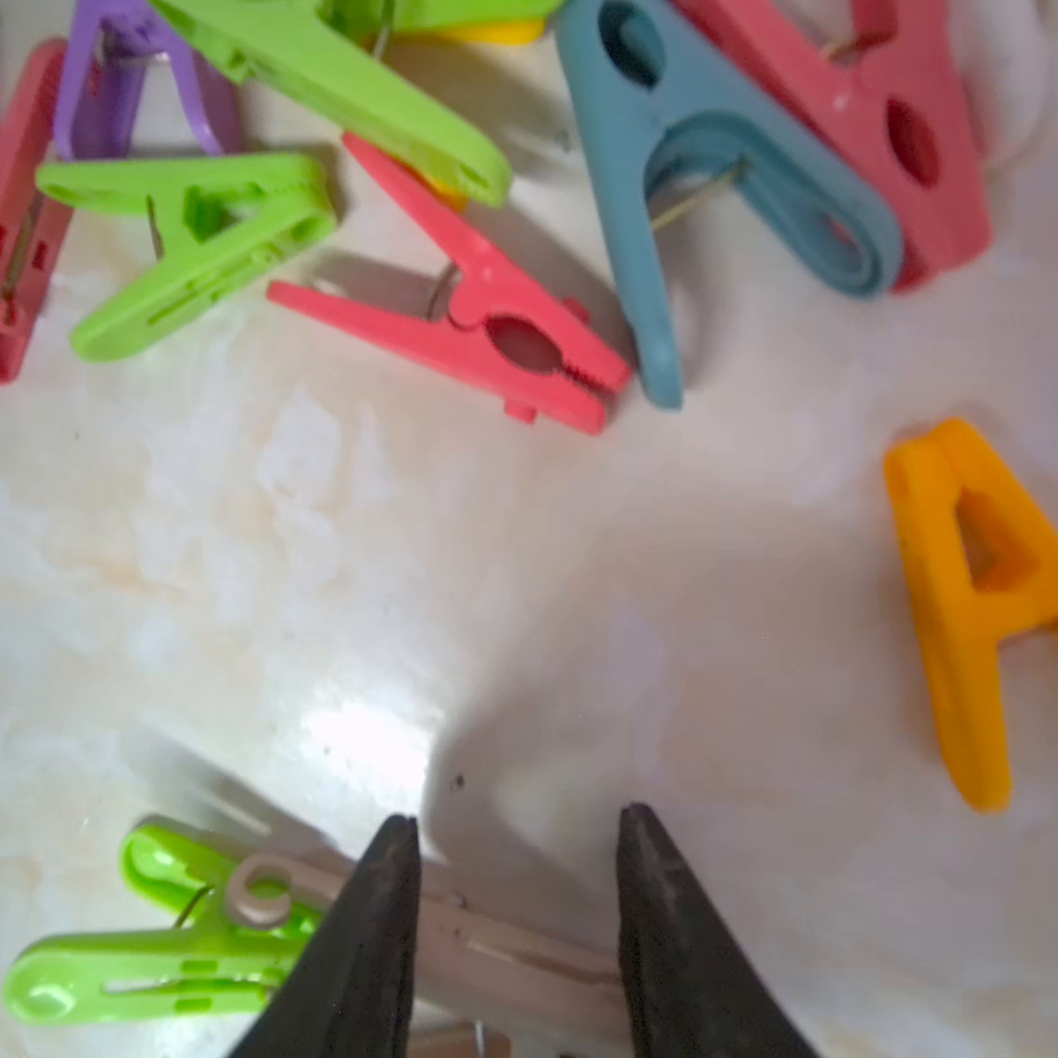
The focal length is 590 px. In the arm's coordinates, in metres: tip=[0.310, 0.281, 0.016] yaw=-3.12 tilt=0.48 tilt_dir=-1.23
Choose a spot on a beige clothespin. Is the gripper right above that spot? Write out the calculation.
Beige clothespin: at (516, 949)
Spot straight below the gripper: (532, 836)
Offset right in the image ~ -0.001 m
Offset up in the image ~ -0.015 m
Image right, in the arm's axes = (cos(yaw), sin(yaw)) = (cos(-3.12), sin(-3.12)) = (-1.000, -0.022)
Image up, in the arm's axes = (-sin(yaw), cos(yaw)) = (0.022, -1.000)
Move = offset right * image right + offset up * image up = -0.001 * (-1.000, -0.022) + (-0.015) * (0.022, -1.000) = (0.001, 0.015) m
Target = tip + move = (0.310, 0.281) + (0.001, 0.015) = (0.311, 0.296) m
Length of the move = sqrt(0.001**2 + 0.015**2) = 0.015 m
Lined up (within 0.02 m)? 0.015 < 0.02, so yes
